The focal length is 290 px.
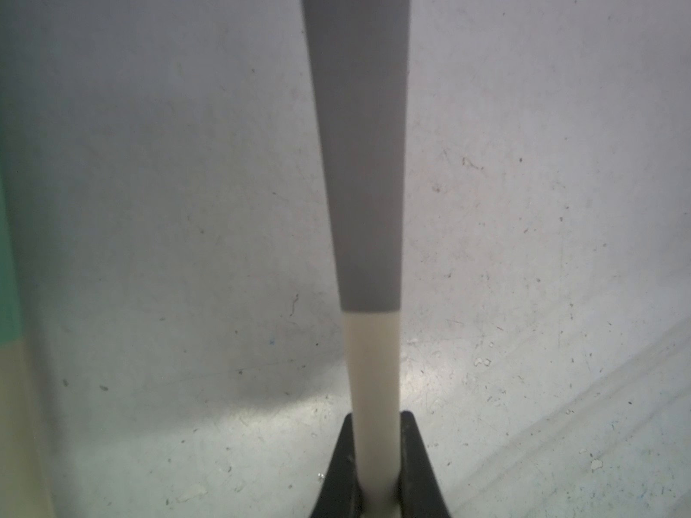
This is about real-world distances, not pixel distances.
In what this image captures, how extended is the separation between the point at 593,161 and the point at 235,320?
163mm

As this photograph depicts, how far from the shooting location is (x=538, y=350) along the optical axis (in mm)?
130

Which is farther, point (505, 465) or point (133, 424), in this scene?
point (505, 465)

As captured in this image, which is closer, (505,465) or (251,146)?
(251,146)

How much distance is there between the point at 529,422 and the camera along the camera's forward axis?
5.32 inches

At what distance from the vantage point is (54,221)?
94 mm

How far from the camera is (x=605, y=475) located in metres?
0.150

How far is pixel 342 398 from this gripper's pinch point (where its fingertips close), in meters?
0.026

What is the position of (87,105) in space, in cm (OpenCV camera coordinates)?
(-7.1, -4.0, 9.1)

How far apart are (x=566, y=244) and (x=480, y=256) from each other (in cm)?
4.6

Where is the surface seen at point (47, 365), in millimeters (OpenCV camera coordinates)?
(-89, 30, 99)

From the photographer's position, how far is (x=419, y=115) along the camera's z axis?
105 millimetres

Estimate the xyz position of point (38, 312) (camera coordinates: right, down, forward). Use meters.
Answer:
(-0.089, 0.015, 0.097)

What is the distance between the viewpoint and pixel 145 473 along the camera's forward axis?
0.109 m

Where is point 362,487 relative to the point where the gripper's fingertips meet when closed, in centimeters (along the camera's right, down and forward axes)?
(-0.7, -0.1, -2.7)

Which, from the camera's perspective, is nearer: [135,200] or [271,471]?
[135,200]

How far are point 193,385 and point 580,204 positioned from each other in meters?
0.173

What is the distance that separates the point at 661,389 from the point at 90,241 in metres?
0.276

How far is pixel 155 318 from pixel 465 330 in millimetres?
116

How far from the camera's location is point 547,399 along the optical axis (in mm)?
135

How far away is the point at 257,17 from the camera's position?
9.4cm

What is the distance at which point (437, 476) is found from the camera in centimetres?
13.0

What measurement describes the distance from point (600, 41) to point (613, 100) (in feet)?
0.079

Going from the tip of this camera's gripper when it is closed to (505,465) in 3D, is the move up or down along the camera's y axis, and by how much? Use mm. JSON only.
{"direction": "down", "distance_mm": 46}

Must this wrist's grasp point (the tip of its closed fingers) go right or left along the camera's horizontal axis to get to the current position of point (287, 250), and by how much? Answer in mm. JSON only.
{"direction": "left", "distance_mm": 31}
